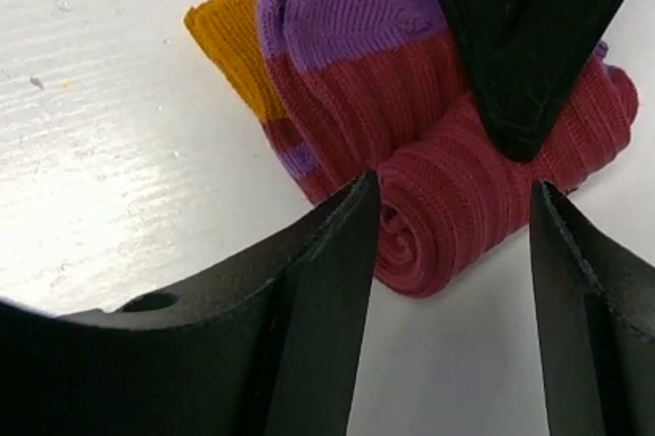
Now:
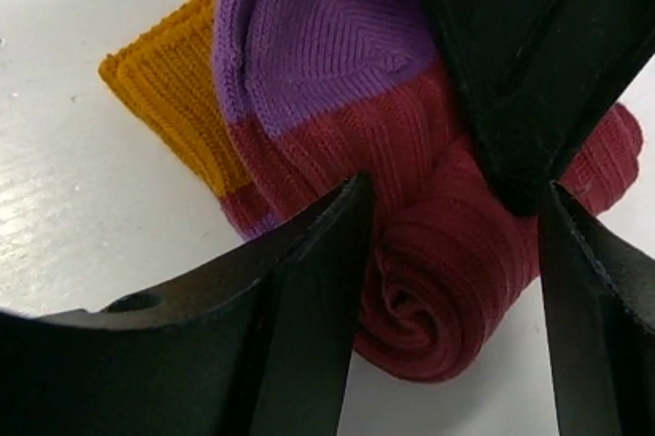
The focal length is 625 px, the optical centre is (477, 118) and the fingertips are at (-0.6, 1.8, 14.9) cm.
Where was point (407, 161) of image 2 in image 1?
[417, 106]
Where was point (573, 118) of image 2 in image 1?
[558, 71]
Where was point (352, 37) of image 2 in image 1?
[381, 3]
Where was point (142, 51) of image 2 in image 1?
[213, 5]
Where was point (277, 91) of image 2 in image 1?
[309, 40]
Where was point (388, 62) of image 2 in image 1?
[409, 25]
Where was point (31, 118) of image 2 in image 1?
[134, 55]
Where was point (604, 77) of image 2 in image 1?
[583, 33]
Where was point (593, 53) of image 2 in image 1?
[570, 12]
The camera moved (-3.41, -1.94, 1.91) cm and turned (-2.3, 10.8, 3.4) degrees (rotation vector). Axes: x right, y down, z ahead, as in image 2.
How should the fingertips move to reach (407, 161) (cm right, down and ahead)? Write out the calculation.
Same point in image 1: (417, 106)
Lens distortion: small
With the camera's turn undone = (417, 106) rotated by (2.3, -10.8, -3.4) degrees = (293, 87)
Disparity in x = 293 - 407 = -114 px
Pixels from centre = 293 - 477 = -184 px
Depth = (focal length × move right - pixels from centre × move ahead) / disparity = (625 × (-3.41) - (-184) × 1.91) / (-114) = (-2131.25 - (-351.44)) / (-114) = -1779.81 / (-114) = 15.6 cm
Right of the camera = (x - centre x) × depth / focal length = (407 - 477) × 15.6 / 625 = -1.7 cm
Down from the camera = (y - centre y) × depth / focal length = (161 - 118) × 15.6 / 625 = 1.1 cm
From the fingertips = (right, down, depth) - fingertips = (-1.7, 1.1, 15.6) - (-0.6, 1.8, 14.9) = (-1.1, -0.7, 0.7) cm
If I closed now, would that point be between the fingertips? maybe
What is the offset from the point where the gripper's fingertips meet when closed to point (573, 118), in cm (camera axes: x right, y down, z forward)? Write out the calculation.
Same point in image 1: (558, 71)
Lens distortion: small
With the camera's turn undone = (558, 71) rotated by (2.3, -10.8, -3.4) degrees = (436, 45)
Disparity in x = 436 - 573 = -137 px
Pixels from centre = 436 - 477 = -41 px
Depth = (focal length × move right - pixels from centre × move ahead) / disparity = (625 × (-3.41) - (-41) × 1.91) / (-137) = (-2131.25 - (-78.31)) / (-137) = -2052.94 / (-137) = 15.0 cm
Right of the camera = (x - centre x) × depth / focal length = (573 - 477) × 15.0 / 625 = 2.3 cm
Down from the camera = (y - centre y) × depth / focal length = (118 - 118) × 15.0 / 625 = 0.0 cm
From the fingertips = (right, down, depth) - fingertips = (2.3, 0.0, 15.0) - (-0.6, 1.8, 14.9) = (2.9, -1.8, 0.1) cm
If I closed now, would that point be between the fingertips? maybe
